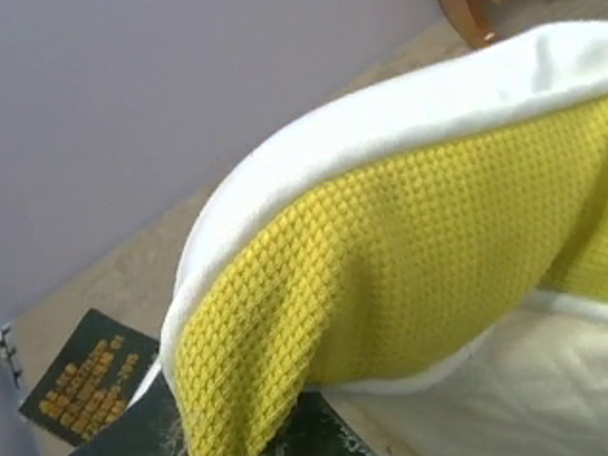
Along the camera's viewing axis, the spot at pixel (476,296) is 12 centimetres out.
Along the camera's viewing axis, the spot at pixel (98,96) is 68 centimetres out.
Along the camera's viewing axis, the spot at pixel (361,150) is 10 centimetres out.
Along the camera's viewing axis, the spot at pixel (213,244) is 10 centimetres out.
